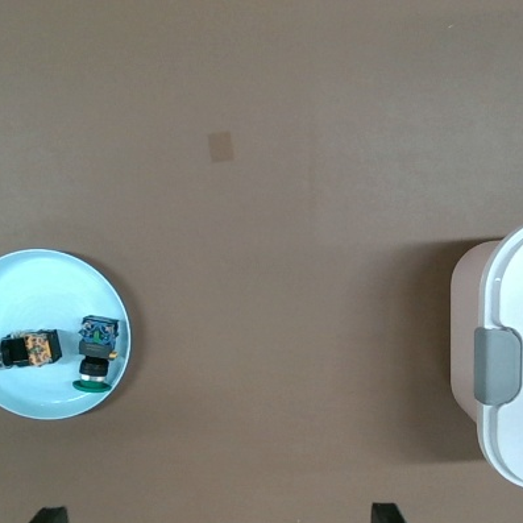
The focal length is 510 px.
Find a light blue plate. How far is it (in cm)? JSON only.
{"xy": [28, 289], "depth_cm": 55.3}
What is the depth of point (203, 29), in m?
0.52
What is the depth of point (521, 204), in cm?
55.3
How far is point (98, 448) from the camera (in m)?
0.59
